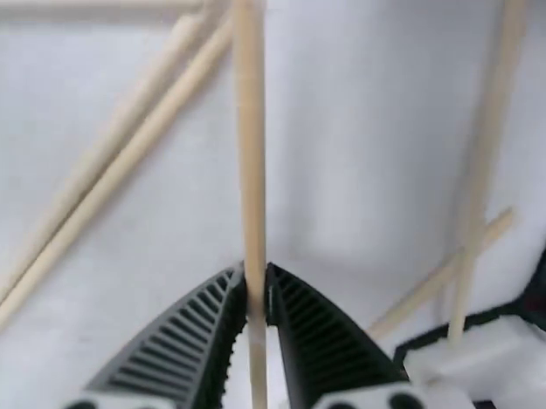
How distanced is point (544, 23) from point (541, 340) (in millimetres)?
139

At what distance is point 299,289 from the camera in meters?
0.121

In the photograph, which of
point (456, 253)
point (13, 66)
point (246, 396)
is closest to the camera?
point (13, 66)

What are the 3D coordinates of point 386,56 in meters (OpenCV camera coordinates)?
(0.031, -0.041, 0.109)

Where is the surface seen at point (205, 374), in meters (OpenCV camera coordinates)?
(-0.015, 0.038, 0.089)

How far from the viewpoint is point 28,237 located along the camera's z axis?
130 mm

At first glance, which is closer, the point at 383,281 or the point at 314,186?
the point at 314,186

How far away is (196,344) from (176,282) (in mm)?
59

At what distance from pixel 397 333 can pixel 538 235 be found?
2.90 inches

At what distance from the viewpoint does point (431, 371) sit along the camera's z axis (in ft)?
0.592

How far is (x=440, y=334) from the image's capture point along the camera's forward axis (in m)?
0.195

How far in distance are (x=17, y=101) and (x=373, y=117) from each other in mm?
98

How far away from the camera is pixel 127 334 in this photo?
16.8 cm

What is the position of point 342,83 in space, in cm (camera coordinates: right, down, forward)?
(1.9, -3.4, 11.2)

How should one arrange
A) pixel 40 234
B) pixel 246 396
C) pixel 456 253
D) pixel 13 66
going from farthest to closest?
pixel 246 396 > pixel 456 253 > pixel 40 234 > pixel 13 66

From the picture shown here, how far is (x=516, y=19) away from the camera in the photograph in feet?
0.356

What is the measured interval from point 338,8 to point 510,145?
0.254 feet

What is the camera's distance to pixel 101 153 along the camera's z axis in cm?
11.5

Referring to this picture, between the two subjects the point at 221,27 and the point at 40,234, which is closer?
the point at 221,27

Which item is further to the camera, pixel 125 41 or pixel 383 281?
pixel 383 281

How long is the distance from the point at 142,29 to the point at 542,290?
0.624ft

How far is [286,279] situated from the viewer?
4.95 inches

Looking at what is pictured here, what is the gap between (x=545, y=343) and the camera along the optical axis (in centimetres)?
18.0
